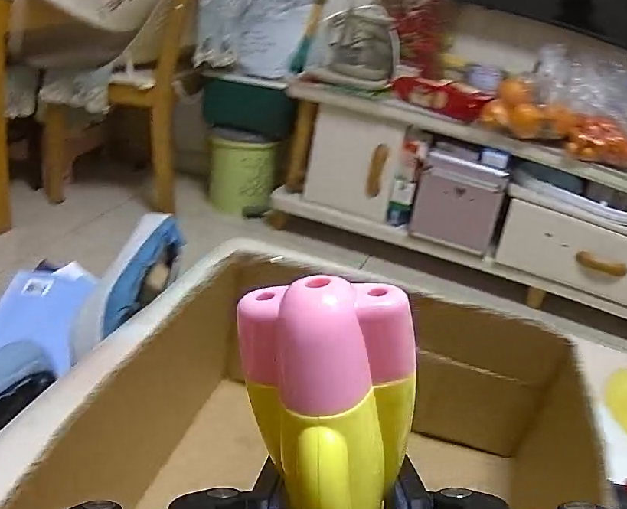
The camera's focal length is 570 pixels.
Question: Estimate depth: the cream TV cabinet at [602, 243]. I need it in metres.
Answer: 1.22 meters

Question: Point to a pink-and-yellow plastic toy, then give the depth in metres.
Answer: [330, 412], 0.09 meters

